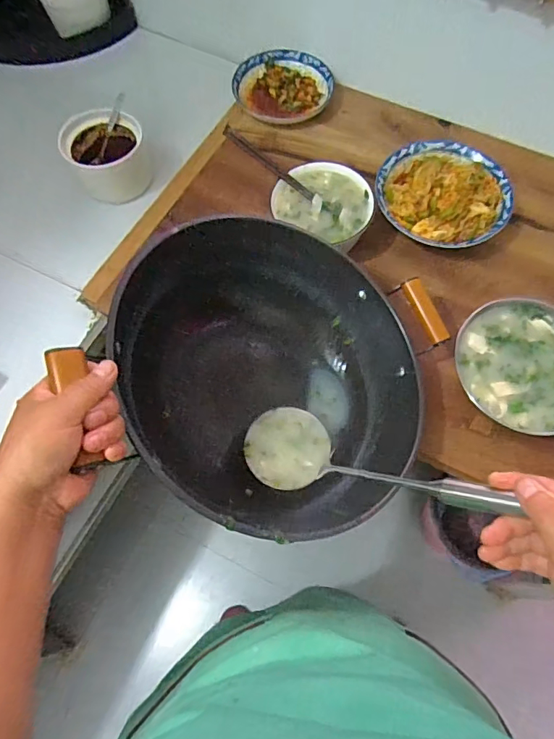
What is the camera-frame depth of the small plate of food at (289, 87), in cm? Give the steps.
Opposite edges: (231, 87), (335, 87)
True size parallel to the image plane ≈ 18.8 cm
Apparent size = 335 - 231 = 104 px
Focal length ≈ 470 px
Distance = focal length * true size / apparent size = 470 * 18.8 / 104 = 85.0 cm
